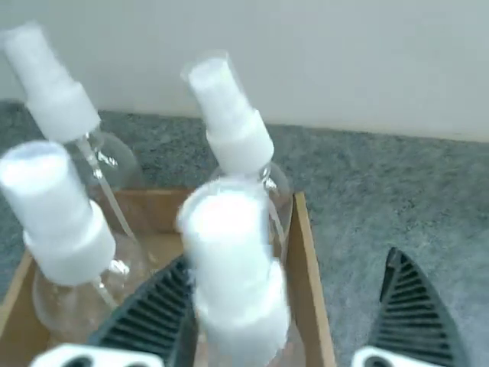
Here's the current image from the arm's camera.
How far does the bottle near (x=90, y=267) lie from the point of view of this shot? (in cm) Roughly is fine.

11 centimetres

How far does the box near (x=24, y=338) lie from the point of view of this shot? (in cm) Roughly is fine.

17 centimetres

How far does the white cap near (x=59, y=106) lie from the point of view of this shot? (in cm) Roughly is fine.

13 centimetres

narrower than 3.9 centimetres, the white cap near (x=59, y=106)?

yes

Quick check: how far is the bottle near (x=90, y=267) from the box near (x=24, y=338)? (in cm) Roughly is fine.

10 centimetres

